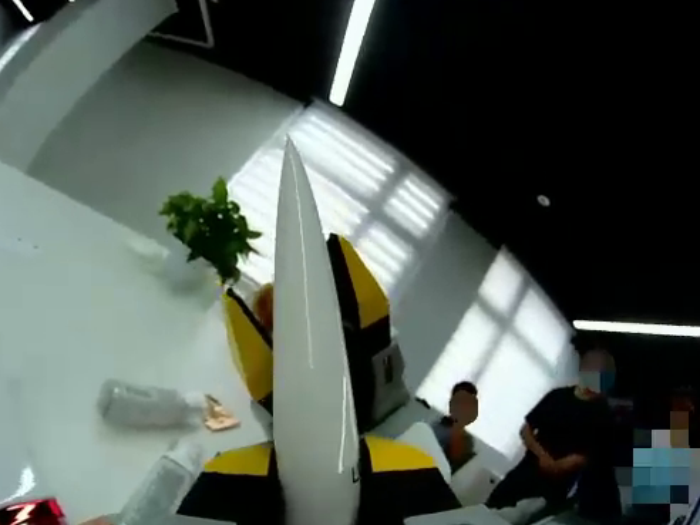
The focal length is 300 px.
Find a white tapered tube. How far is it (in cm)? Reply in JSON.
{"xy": [316, 438], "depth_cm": 8.4}
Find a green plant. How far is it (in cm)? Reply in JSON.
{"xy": [212, 225], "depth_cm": 90.0}
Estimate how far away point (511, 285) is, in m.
2.64
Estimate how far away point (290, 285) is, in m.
0.12
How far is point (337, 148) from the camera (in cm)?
249.1
